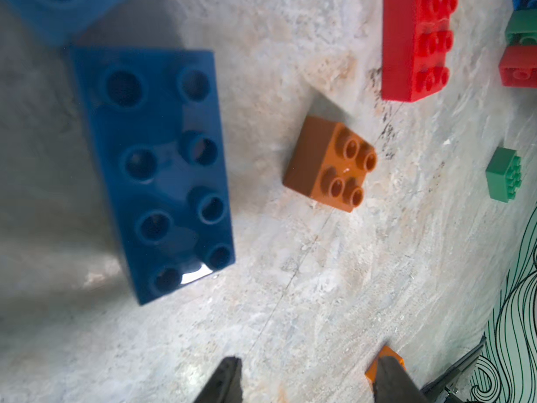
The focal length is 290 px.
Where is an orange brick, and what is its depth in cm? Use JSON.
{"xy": [332, 161], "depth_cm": 12.4}
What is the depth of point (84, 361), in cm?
9.8
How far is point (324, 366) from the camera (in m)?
0.212
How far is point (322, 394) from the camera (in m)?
0.223
